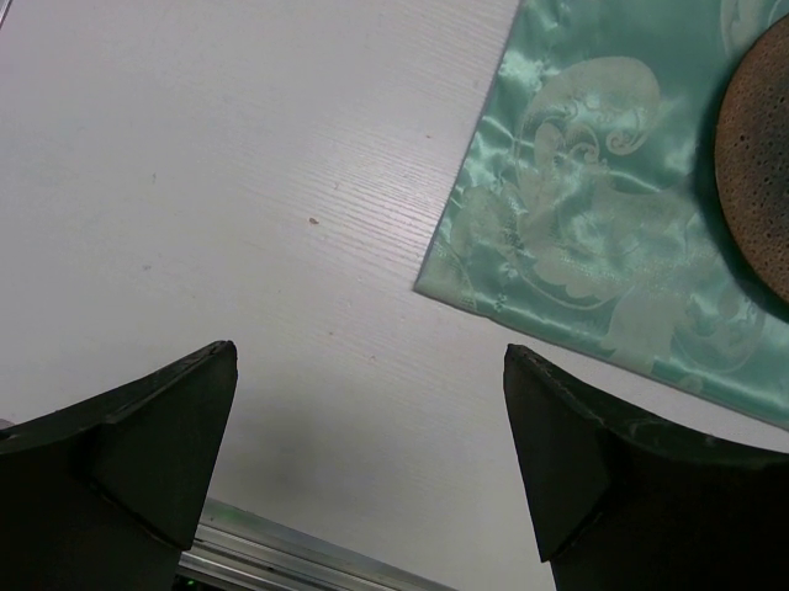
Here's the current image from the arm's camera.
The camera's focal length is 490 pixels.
If we only count the gripper's forward direction, how far is the brown speckled plate at column 752, row 138 from the fingertips? A rough figure will do. Write numbers in words.
Twenty-three centimetres.
is the gripper right of the brown speckled plate at column 752, row 138
No.
Which way is the green placemat at column 582, row 237 from the fingertips, left or right, and how far? A rough figure will do. Write numbers in words.
Right by fourteen centimetres.
